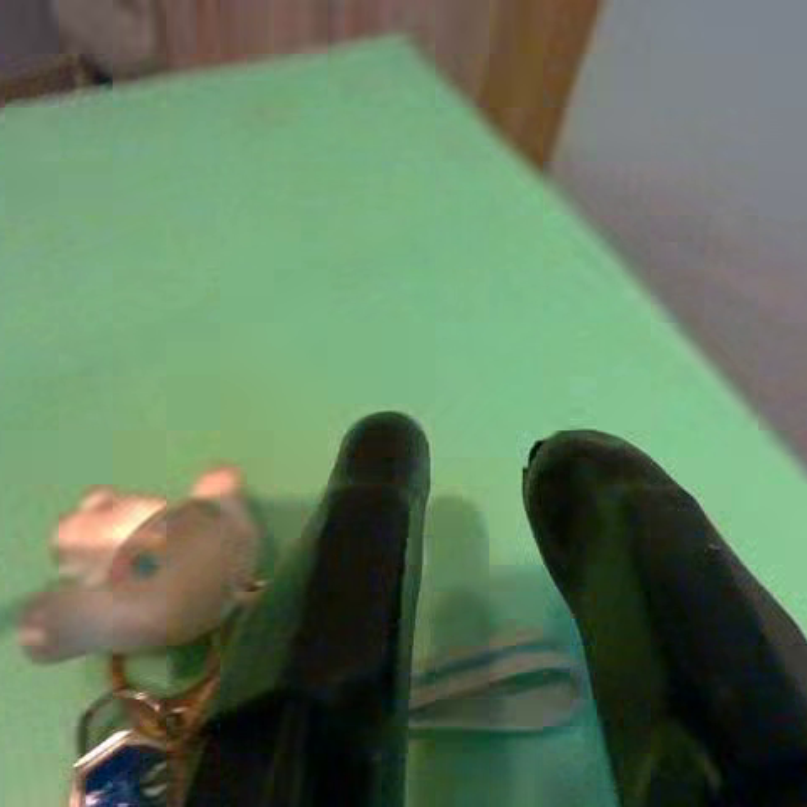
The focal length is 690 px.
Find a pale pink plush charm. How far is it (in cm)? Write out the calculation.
Location: (153, 570)
Endpoints: (125, 495), (149, 648)
Size in pixels = √((149 − 125)² + (648 − 495)²) = 155 px
Actual size ≈ 3.0 cm
Depth = focal length × actual size / size in pixels = 690 × 3.0 / 155 = 13.4 cm
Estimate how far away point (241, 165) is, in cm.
24.5
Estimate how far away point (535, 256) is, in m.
0.230
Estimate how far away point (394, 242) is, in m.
0.227
